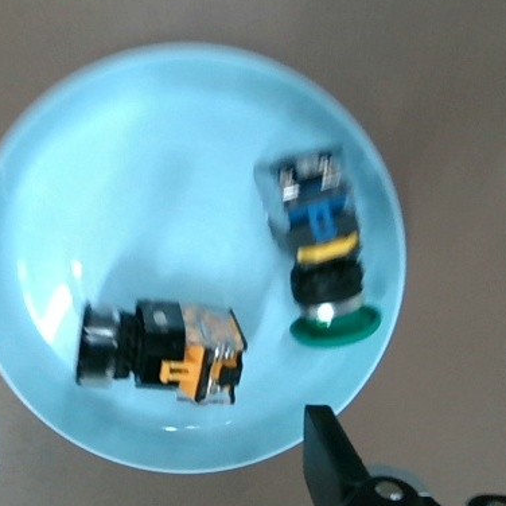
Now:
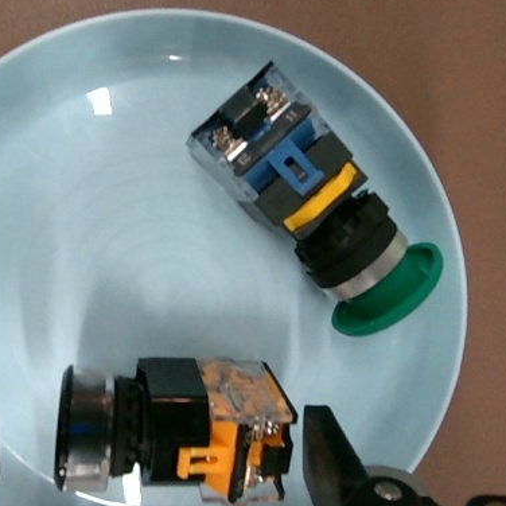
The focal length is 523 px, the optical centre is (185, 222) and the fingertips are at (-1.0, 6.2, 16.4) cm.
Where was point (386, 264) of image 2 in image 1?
[344, 308]
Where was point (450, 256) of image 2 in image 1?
[385, 323]
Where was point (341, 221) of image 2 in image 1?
[331, 268]
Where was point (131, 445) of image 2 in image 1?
[128, 357]
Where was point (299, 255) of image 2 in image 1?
[292, 275]
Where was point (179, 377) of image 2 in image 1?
[166, 314]
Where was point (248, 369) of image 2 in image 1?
[218, 314]
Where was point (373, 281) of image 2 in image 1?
[330, 315]
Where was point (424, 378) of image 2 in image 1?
[330, 390]
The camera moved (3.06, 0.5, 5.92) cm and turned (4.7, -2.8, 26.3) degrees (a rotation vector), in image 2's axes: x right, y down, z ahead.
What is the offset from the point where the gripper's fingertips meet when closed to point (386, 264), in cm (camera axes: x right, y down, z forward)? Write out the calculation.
In image 1: (344, 308)
Lens distortion: small
Without the rotation = (344, 308) rotated by (-4.7, 2.8, -26.3) degrees = (406, 265)
Disparity in x = 406 − 386 = 20 px
Pixels from centre = 406 − 185 = 221 px
Depth = (focal length × move right − pixels from centre × move ahead) ÷ disparity = (523 × 3.06 − 221 × 5.92) ÷ 20 = (1600.38 − 1308.32) ÷ 20 = 292.06 ÷ 20 = 14.6 cm
Right of the camera = (x − centre x) × depth ÷ focal length = (386 − 185) × 14.6 ÷ 523 = 5.6 cm
Down from the camera = (y − centre y) × depth ÷ focal length = (264 − 222) × 14.6 ÷ 523 = 1.2 cm
Offset = (right, down, depth) − fingertips = (5.6, 1.2, 14.6) − (-1.0, 6.2, 16.4) = (6.6, -5.0, -1.8) cm
Is that point where the fingertips would close? no
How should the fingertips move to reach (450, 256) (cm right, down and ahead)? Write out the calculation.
In image 1: (385, 323)
Lens distortion: small
Without the rotation = (385, 323) rotated by (-4.7, 2.8, -26.3) degrees = (452, 260)
Disparity in y = 260 − 256 = 4 px, too small to triangulate
Depth by eye ≈ 15.8 cm
Right of the camera = (x − centre x) × depth ÷ focal length = (450 − 185) × 15.8 ÷ 523 = 8.0 cm
Down from the camera = (y − centre y) × depth ÷ focal length = (256 − 222) × 15.8 ÷ 523 = 1.0 cm
Offset = (right, down, depth) − fingertips = (8.0, 1.0, 15.8) − (-1.0, 6.2, 16.4) = (9.0, -5.2, -0.6) cm
Is that point where the fingertips would close? no
